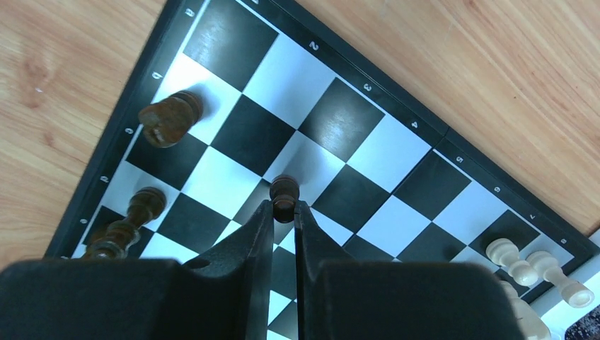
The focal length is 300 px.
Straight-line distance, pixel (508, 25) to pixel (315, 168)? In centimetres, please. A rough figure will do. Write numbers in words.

twelve centimetres

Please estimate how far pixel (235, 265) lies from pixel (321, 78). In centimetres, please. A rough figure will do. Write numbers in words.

ten centimetres

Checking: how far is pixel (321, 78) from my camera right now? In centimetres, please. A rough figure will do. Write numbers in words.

fourteen centimetres

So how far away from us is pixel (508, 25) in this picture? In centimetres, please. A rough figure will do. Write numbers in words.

fifteen centimetres

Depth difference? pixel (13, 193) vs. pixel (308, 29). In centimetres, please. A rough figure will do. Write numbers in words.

five centimetres

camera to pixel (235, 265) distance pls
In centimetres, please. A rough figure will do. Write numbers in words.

seven centimetres

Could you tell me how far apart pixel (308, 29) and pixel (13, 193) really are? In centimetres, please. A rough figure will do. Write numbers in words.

nineteen centimetres

